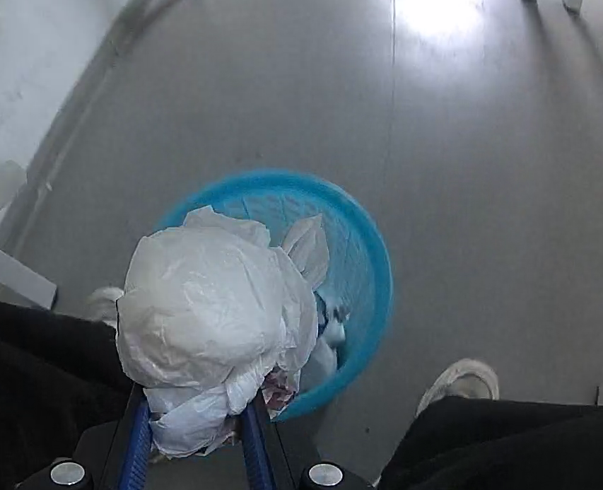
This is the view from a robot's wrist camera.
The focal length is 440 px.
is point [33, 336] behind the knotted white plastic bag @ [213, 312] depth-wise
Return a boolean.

True

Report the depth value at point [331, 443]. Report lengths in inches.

22.3 in.

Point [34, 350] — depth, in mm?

386 mm.

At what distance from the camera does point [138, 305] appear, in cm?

8.6 cm.

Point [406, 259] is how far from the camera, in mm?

684 mm.

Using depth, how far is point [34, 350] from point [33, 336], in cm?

1.5 cm.

